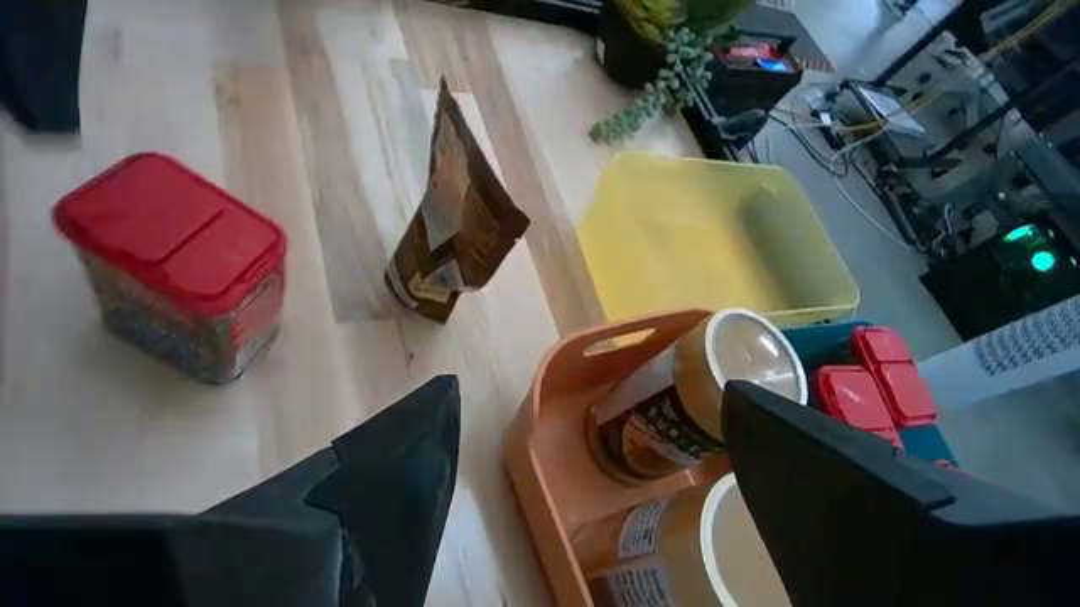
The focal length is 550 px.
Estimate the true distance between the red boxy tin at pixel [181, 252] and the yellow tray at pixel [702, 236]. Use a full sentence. In the real scene, the red boxy tin at pixel [181, 252] and the yellow tray at pixel [702, 236] are separated by 379 millimeters, point to point.
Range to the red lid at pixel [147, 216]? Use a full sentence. The red lid at pixel [147, 216] appears at a camera distance of 197 millimeters.
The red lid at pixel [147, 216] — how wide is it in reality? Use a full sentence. The true width of the red lid at pixel [147, 216] is 46 millimeters.
